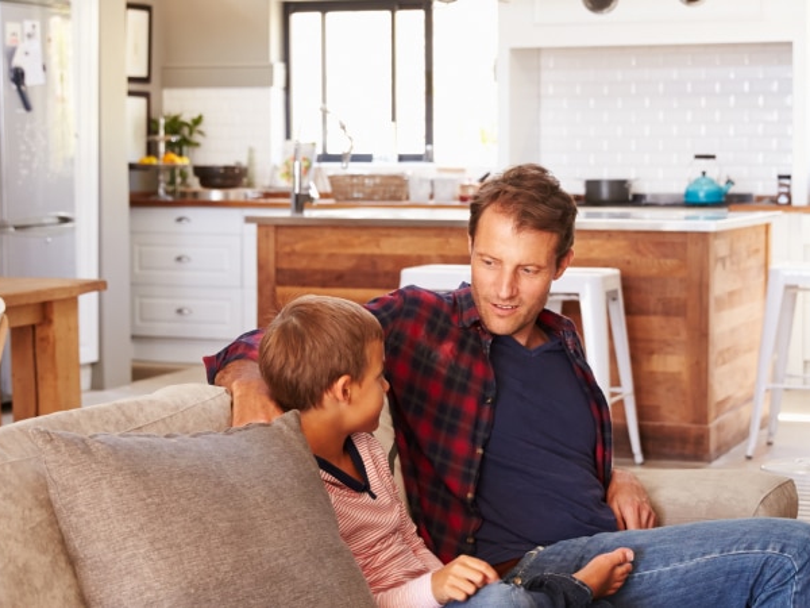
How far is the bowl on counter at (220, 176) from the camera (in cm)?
878.1
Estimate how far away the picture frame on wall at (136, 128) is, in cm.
875.8
